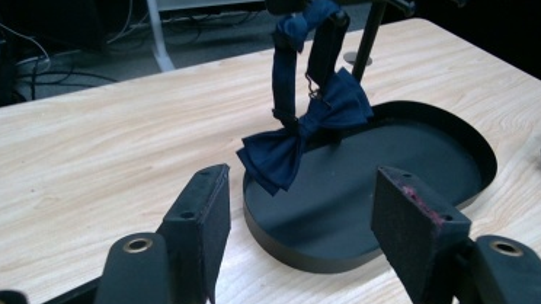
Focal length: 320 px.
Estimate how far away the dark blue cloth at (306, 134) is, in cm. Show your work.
Real size ≈ 11.6 cm
Edges: (250, 174), (364, 94)
Apparent size = sqrt((364 - 250)^2 + (174 - 94)^2) = 139 px
Distance = focal length * real size / apparent size = 320 * 11.6 / 139 = 26.7 cm
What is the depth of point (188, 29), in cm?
185.3
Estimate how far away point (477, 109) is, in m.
0.46
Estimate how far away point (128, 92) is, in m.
0.43
